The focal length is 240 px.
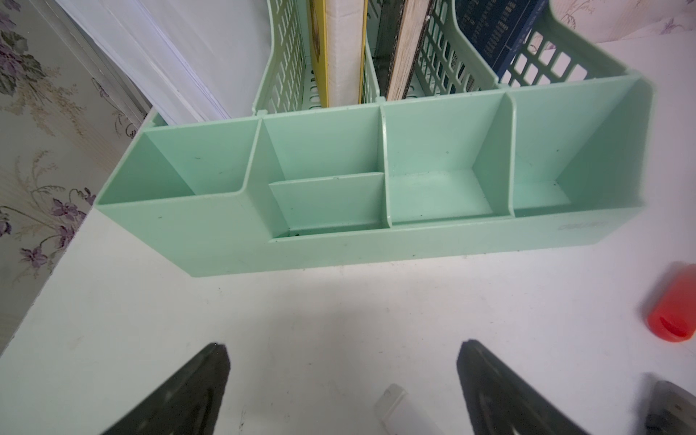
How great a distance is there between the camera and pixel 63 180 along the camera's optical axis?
0.293 meters

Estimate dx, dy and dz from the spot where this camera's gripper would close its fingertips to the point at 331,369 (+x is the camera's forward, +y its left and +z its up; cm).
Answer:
(5.9, 0.9, -4.1)

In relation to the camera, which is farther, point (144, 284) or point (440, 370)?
point (144, 284)

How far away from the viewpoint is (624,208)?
0.152 m

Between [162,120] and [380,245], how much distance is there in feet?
0.598

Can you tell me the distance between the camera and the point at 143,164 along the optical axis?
6.39 inches

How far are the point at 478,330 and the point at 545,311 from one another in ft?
0.157

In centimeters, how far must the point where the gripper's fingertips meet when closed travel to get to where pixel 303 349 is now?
7.9

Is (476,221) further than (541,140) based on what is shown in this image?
No

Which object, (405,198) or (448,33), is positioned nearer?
(405,198)

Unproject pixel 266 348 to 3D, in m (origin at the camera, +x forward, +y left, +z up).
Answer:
(0.164, 0.053, -0.084)

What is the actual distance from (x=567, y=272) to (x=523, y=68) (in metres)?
0.185

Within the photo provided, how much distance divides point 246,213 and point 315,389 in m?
0.108

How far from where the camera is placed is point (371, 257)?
7.22 inches

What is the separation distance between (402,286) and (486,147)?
0.113 m

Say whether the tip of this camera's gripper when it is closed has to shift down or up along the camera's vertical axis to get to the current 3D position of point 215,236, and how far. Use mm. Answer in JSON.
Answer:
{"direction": "up", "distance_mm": 38}

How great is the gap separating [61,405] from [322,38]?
1.032 feet

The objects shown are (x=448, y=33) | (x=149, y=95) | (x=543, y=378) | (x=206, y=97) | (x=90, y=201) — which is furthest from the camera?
(x=90, y=201)

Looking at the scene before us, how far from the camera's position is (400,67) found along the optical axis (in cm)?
24.1

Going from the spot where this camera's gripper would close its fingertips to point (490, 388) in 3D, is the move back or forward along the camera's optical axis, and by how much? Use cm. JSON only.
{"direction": "back", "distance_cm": 2.0}

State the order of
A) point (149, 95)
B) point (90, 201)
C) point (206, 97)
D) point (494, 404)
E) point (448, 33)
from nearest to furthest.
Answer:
point (494, 404)
point (149, 95)
point (206, 97)
point (448, 33)
point (90, 201)

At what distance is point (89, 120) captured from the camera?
33.4cm

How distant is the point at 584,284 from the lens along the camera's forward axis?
17.0 centimetres

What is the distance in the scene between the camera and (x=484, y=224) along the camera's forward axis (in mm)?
157

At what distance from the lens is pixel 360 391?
0.147 metres

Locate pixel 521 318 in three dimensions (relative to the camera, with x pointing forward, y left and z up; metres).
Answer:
(0.161, -0.117, -0.064)

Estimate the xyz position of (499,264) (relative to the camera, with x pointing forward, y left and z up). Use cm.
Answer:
(18.3, -11.6, -3.5)
